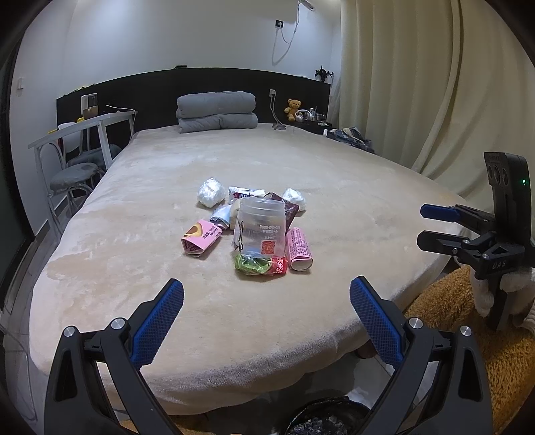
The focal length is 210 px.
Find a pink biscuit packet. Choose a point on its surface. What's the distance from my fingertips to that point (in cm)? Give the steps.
Where the fingertips would meet: at (269, 278), depth ~ 13.1 cm
Pink biscuit packet: at (298, 251), depth ~ 27.8 cm
Ahead = object depth - fingertip depth = 27.8 - 13.1 = 14.7 cm
Right of the fingertips ~ 3.9 cm
Down from the fingertips ~ 0.2 cm
Total distance = sqrt(ahead**2 + right**2 + down**2) = sqrt(14.7**2 + 3.9**2 + 0.2**2) = 15.2 cm
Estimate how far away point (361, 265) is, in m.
0.311
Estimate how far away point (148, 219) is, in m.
0.342
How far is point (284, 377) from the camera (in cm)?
21.0
